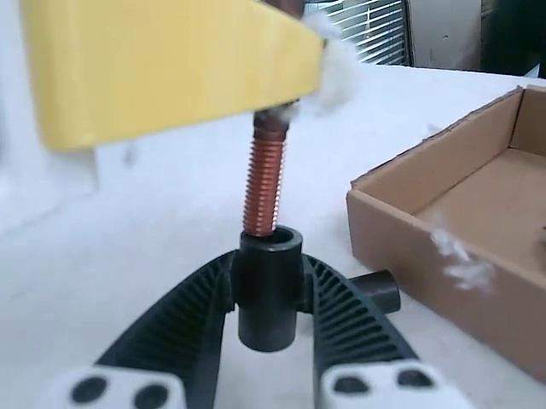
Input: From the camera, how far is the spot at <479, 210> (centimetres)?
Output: The depth is 21.7 cm.
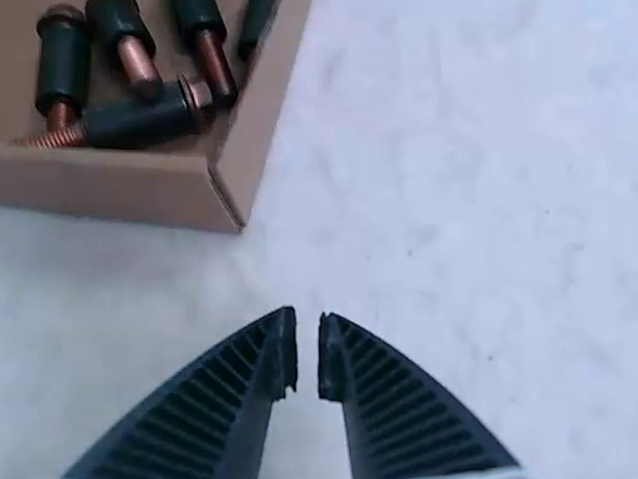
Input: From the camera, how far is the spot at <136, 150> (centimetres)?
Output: The depth is 20.8 cm.
